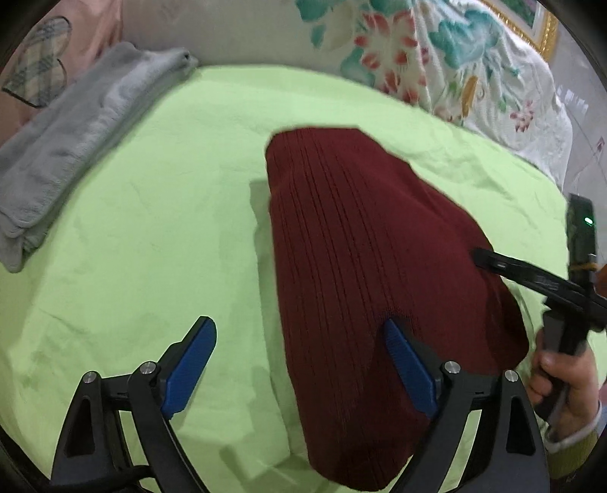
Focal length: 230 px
I'd like the distance from the camera to pixel column 262, row 144.
275 millimeters
Q: distance between pixel column 404, row 295 and pixel column 274, row 388?
108 millimeters
Is the camera more than 800 millimeters away from pixel column 434, row 120?
No
Taking pixel column 274, row 388 as the closer one, how much farther is pixel column 216, row 88?
172 millimeters
Distance of pixel column 452, row 257 from the lens?
157 millimeters
distance camera pixel column 404, row 295
127 millimeters
Along the viewing direction, how far away is pixel column 126, row 179?
219 millimeters
